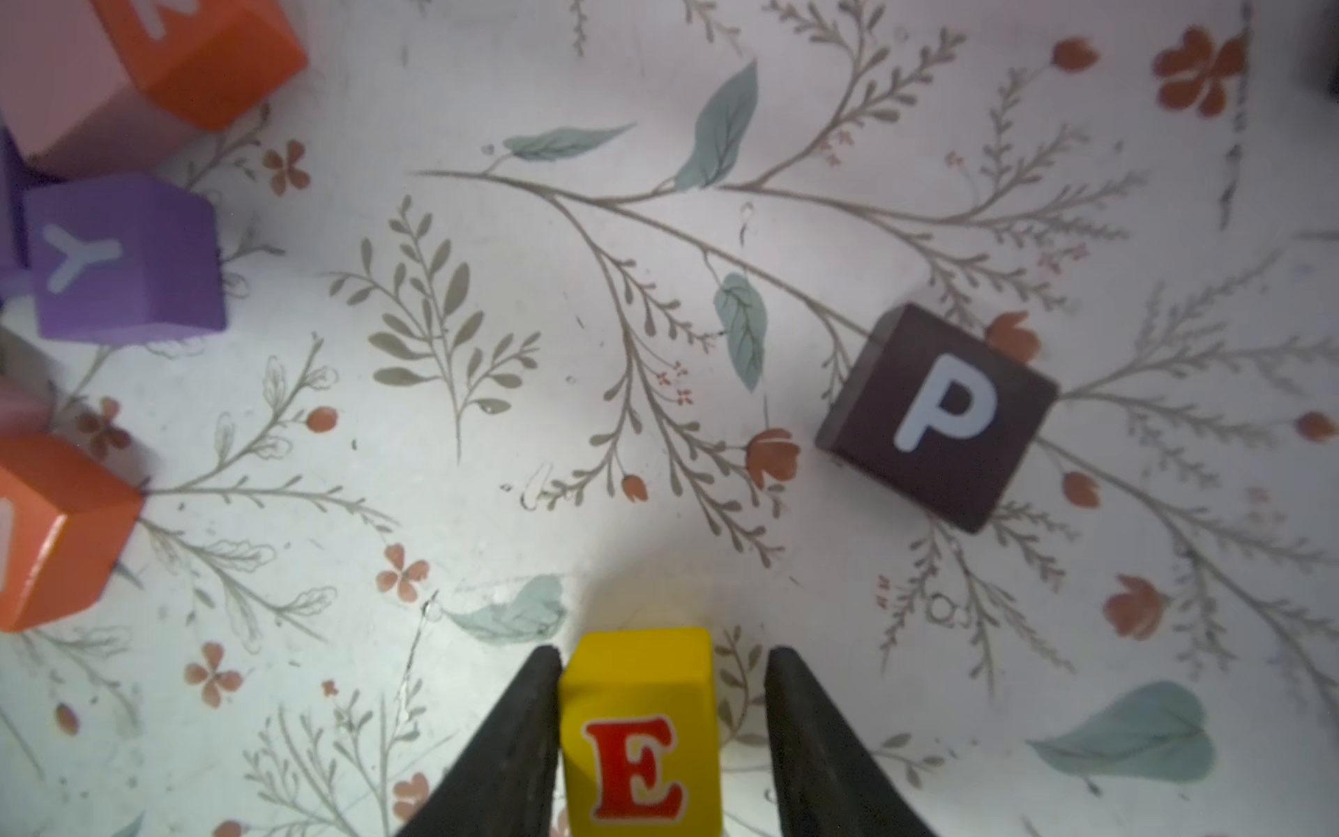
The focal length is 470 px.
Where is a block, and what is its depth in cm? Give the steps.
Pixel: (941, 408)
Edge pixels: (895, 488), (978, 339)
Size in pixels = √((978 - 895)² + (488 - 339)²) = 171 px
Physical size ≈ 2.9 cm
Distance = focal length · physical size / size in pixels = 470 · 2.9 / 171 = 8.0 cm
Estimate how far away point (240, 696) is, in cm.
11.4
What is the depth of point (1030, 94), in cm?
9.7
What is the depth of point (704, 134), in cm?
10.3
